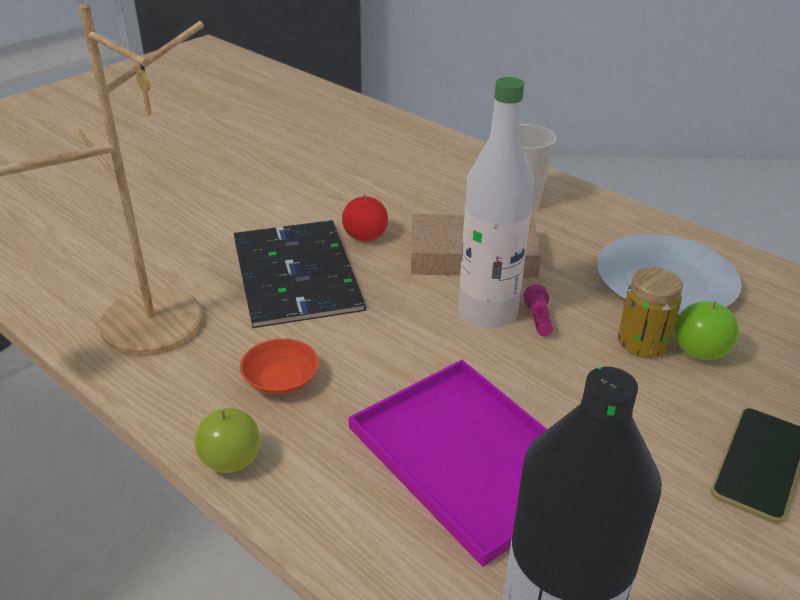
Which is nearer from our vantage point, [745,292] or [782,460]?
[782,460]

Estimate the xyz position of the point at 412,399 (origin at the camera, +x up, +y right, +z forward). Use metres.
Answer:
(-0.110, 0.014, 0.914)

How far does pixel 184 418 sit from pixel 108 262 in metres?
0.34

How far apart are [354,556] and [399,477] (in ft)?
0.32

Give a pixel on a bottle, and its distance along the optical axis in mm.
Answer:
(497, 217), 925 mm

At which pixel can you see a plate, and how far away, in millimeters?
[675, 256], 1141 millimeters

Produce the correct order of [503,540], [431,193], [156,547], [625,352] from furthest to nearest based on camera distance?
[156,547] > [431,193] > [625,352] > [503,540]

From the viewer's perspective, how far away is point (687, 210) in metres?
3.07

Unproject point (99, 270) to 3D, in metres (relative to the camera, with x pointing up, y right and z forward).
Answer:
(0.040, -0.402, 1.108)

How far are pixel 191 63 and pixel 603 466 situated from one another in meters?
1.45

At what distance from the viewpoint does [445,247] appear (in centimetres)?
109.8

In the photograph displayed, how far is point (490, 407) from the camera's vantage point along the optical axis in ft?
2.97

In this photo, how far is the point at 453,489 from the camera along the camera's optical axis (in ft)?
2.67

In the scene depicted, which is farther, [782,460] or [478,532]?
[782,460]

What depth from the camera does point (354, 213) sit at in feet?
3.73

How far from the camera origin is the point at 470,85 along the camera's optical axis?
3.23 meters

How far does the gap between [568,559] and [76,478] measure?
5.786 feet

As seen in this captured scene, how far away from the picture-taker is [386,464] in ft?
2.75

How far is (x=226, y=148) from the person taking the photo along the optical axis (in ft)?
4.58
